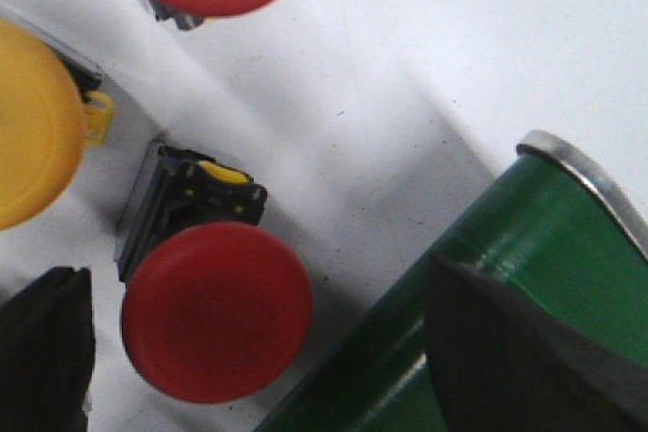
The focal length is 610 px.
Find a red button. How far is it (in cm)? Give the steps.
Pixel: (217, 305)
Edge pixels: (122, 311), (310, 311)
Apparent span = 310 - 122 = 188 px
True span ≈ 3.7 cm
Distance from the camera = focal length · true span / apparent span = 610 · 3.7 / 188 = 12.0 cm
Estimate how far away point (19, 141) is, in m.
0.103
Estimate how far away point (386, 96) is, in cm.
19.9
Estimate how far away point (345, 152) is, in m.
0.200
